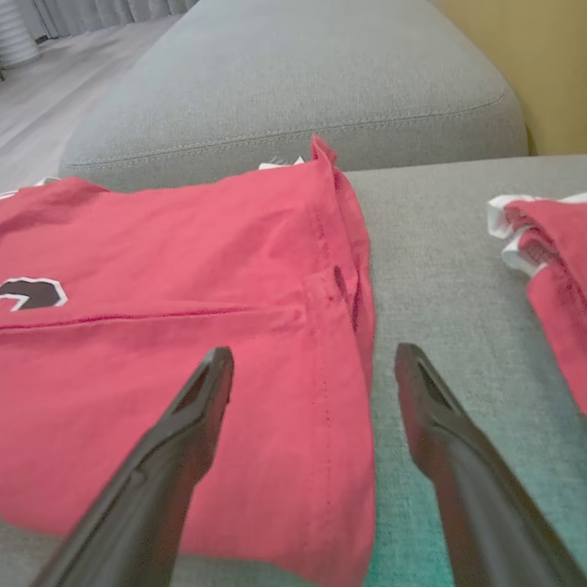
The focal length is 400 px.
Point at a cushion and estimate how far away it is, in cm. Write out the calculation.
Position in the image: (265, 72)
Edge pixels: (98, 102), (493, 66)
Apparent size = sqrt((493 - 98)**2 + (102 - 66)**2) = 397 px
Real size ~ 48.3 cm
Depth = focal length * real size / apparent size = 400 * 48.3 / 397 = 48.7 cm
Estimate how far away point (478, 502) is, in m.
0.065
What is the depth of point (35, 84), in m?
2.099
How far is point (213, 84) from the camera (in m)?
0.464
